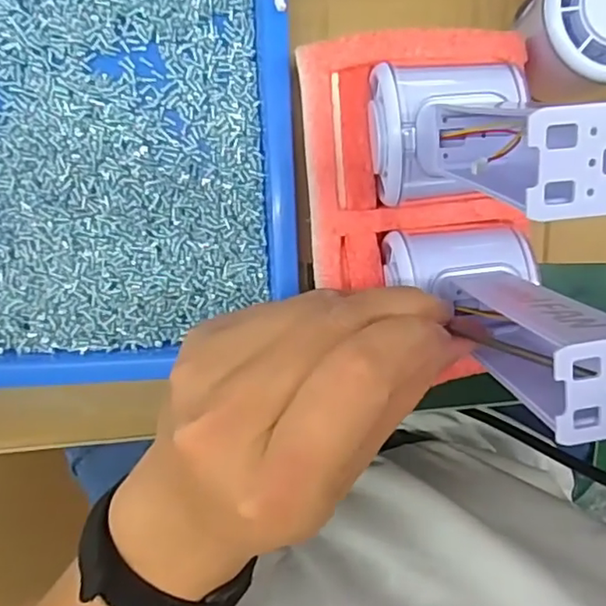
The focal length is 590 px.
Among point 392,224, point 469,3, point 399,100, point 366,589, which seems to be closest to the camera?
point 399,100

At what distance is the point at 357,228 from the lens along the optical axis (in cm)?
25.1

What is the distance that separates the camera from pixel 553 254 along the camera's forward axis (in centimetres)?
29.4

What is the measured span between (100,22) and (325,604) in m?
0.287

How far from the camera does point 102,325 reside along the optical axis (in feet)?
0.938

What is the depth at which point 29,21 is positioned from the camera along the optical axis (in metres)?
0.278

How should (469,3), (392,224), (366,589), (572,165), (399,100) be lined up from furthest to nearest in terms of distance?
(366,589) > (469,3) > (392,224) > (399,100) > (572,165)

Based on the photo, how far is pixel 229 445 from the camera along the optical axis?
16.0 centimetres

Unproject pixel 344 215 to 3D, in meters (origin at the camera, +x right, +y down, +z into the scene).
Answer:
(0.019, -0.037, 0.250)

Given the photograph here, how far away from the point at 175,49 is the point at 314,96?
0.263 feet

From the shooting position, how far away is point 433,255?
0.241 metres

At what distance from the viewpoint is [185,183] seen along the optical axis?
288 millimetres

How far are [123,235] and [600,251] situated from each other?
0.237 meters

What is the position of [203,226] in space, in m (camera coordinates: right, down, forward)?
(-0.045, -0.037, 0.289)

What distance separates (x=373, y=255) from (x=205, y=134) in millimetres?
100

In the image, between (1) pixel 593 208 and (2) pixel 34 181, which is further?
(2) pixel 34 181

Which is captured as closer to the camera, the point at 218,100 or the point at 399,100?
the point at 399,100

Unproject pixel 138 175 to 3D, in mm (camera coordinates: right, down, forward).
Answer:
(-74, -59, 286)

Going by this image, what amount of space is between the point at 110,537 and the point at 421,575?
0.527 feet

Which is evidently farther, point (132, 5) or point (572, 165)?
point (132, 5)

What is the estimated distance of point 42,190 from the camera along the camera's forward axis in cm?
28.3

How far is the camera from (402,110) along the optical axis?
0.217 meters

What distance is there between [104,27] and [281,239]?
123 millimetres
